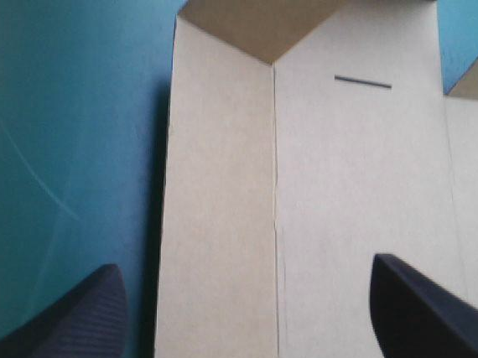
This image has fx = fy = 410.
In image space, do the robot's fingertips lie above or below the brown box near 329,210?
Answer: Below.
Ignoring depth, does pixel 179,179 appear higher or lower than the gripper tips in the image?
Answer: Higher.
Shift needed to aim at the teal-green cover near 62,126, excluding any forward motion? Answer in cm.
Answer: 12.1 centimeters to the left, 0.7 centimeters up.
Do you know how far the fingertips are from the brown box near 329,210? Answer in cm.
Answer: 22.7 centimeters.
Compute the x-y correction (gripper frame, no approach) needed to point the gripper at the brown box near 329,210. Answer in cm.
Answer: 7.1 centimeters to the right, 7.0 centimeters down.
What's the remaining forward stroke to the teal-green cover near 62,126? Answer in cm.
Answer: 17.6 centimeters.
